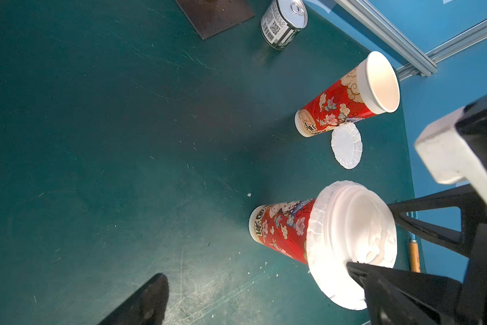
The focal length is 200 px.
Q: Sliding a ruler held flat across the picture from its top edge downward, which of the grey can at pixel 284,20 or the white lid at pixel 352,229 does the ruler reach first?
A: the grey can
Q: Suppose scene points in front of the lens get negative z values. Which object's z is the minimum of the two, the white lid at pixel 352,229 or the grey can at pixel 284,20?
A: the grey can
